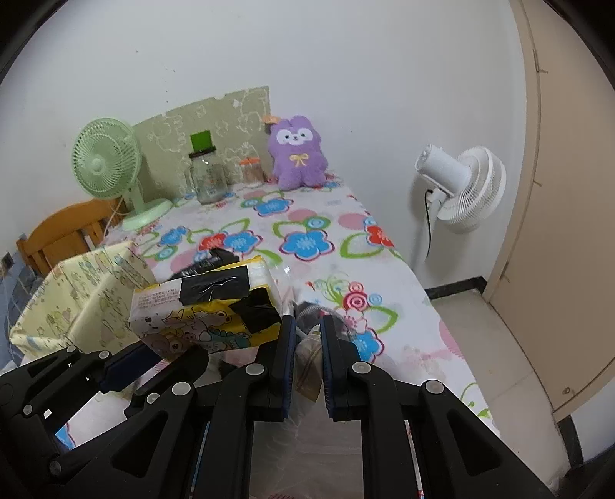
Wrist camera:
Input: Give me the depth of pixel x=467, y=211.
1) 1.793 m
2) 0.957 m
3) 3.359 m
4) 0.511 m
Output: 4)
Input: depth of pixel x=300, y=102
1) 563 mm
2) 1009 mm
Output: 1)
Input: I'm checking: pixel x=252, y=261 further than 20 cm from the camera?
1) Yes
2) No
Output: 2)
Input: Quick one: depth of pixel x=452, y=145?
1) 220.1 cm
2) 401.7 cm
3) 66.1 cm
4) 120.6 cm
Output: 3)
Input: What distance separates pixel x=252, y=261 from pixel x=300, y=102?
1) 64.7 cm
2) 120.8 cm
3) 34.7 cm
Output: 1)
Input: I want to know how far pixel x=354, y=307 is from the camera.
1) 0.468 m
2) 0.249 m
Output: 2)
